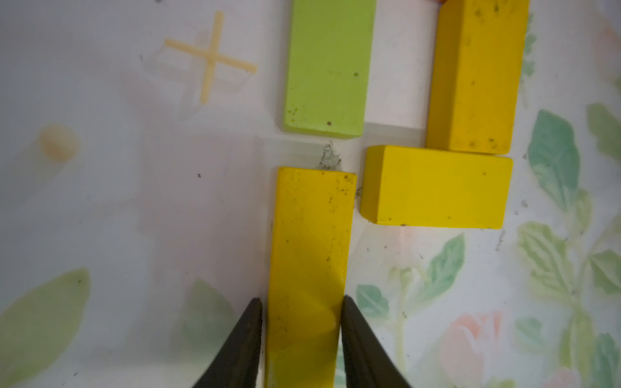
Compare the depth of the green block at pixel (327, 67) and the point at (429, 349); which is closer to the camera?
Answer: The green block at pixel (327, 67).
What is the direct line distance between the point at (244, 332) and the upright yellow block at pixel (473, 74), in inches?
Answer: 4.9 inches.
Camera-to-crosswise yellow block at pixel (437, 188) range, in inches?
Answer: 3.5 inches.
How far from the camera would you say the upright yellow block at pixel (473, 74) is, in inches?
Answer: 3.4 inches.
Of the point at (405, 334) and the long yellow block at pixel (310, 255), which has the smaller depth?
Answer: The long yellow block at pixel (310, 255).
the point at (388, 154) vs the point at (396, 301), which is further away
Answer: The point at (396, 301).
